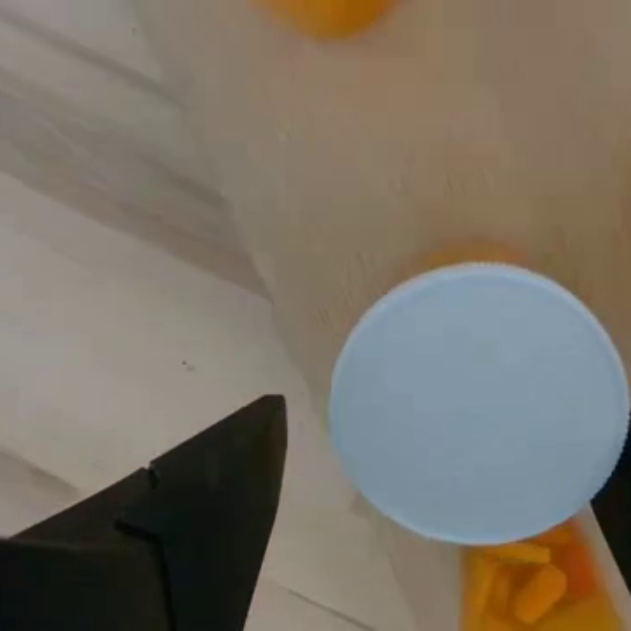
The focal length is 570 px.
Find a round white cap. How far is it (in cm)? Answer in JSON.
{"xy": [479, 402], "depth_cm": 8.0}
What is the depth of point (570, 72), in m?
0.133
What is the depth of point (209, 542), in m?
0.070
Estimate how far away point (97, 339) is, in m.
0.217
